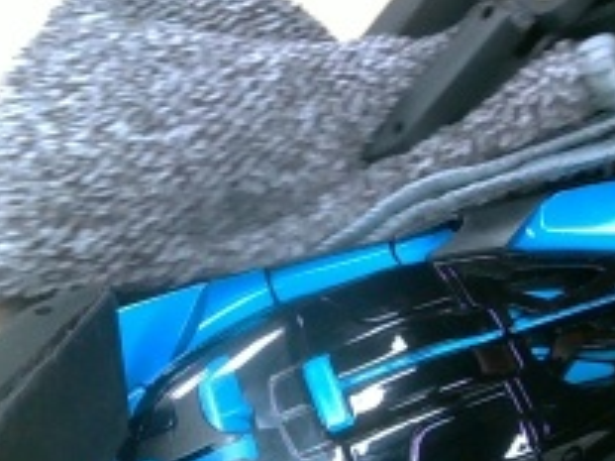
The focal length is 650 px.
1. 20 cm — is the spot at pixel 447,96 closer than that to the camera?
yes
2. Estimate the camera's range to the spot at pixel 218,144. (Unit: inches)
The camera is 4.6 in from the spot at pixel 218,144.
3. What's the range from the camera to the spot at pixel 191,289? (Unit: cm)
11.3 cm from the camera.
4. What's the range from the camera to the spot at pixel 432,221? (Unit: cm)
Its depth is about 12.4 cm.
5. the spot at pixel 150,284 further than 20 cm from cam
no
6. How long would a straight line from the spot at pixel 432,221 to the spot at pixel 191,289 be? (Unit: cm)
4.7 cm or so.
